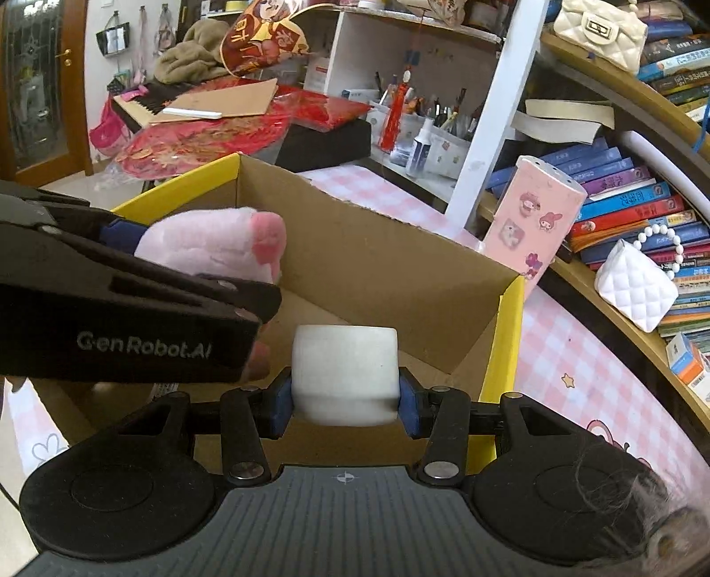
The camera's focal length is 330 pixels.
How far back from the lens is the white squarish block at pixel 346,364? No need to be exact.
Estimated at 12 centimeters.
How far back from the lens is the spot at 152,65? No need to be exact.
Estimated at 158 centimeters.
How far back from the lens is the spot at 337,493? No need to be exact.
Estimated at 5 centimeters.
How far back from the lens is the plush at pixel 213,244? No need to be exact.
Estimated at 12 centimeters.
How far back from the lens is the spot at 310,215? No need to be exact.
Estimated at 24 centimeters.
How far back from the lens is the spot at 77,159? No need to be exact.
Estimated at 164 centimeters.
